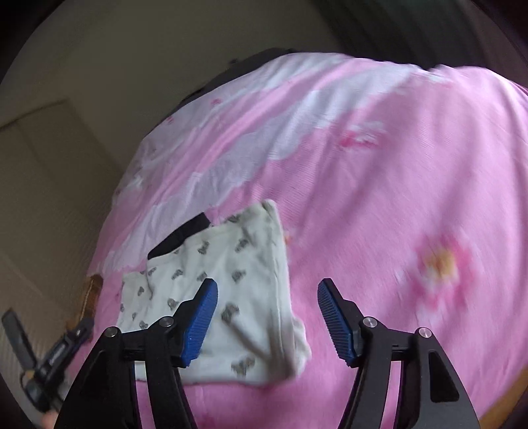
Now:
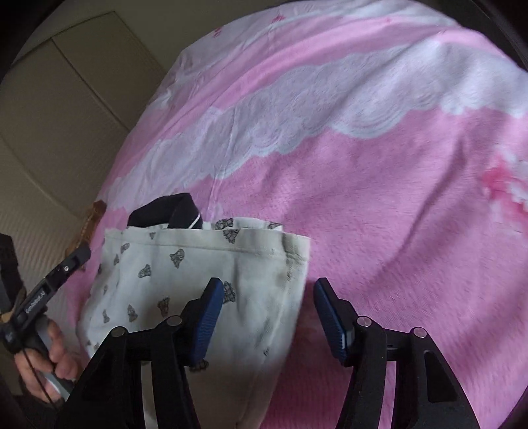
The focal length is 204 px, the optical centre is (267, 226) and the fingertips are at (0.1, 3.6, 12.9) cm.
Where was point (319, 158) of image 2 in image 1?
[267, 174]
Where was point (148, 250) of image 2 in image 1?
[176, 261]
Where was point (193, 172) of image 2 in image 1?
[191, 214]
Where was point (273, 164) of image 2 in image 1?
[246, 186]
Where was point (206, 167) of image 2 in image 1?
[201, 207]
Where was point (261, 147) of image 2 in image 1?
[236, 182]
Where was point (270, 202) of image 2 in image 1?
[250, 201]
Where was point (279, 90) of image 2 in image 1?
[237, 151]
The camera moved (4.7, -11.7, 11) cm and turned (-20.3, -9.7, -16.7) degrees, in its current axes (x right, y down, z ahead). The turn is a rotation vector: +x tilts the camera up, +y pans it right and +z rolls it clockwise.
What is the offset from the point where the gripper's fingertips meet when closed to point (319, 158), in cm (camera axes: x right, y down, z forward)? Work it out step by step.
Same point in image 1: (267, 174)
Lens distortion: small
Without the rotation = (267, 174) rotated by (20.3, 9.7, 16.7) degrees = (335, 92)
Disparity in y = 92 − 158 = -66 px
Pixels from centre = 92 − 226 = -134 px
Depth = (focal length × move down − pixels from centre × move ahead) ÷ disparity = (204 × (-11.7) − (-134) × 11) ÷ (-66) = (-2386.8 − (-1474)) ÷ (-66) = -912.8 ÷ (-66) = 13.8 cm
Right of the camera ≈ 3.8 cm
Down from the camera ≈ -4.9 cm
Offset = (right, down, depth) − fingertips = (3.8, -4.9, 13.8) − (0.1, 3.6, 12.9) = (3.7, -8.5, 0.9) cm
Would closing now pinch that exact spot? no
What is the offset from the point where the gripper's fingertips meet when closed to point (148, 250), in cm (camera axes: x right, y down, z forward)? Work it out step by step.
Same point in image 1: (176, 261)
Lens distortion: large, but it has little effect on this depth
Without the rotation = (176, 261) rotated by (20.3, 9.7, 16.7) degrees = (218, 167)
Disparity in y = 167 − 250 = -83 px
Pixels from centre = 167 − 226 = -59 px
Depth = (focal length × move down − pixels from centre × move ahead) ÷ disparity = (204 × (-11.7) − (-59) × 11) ÷ (-83) = (-2386.8 − (-649)) ÷ (-83) = -1737.8 ÷ (-83) = 20.9 cm
Right of the camera ≈ -14.0 cm
Down from the camera ≈ 2.8 cm
Offset = (right, down, depth) − fingertips = (-14.0, 2.8, 20.9) − (0.1, 3.6, 12.9) = (-14.1, -0.8, 8.0) cm
Would closing now pinch that exact spot? no
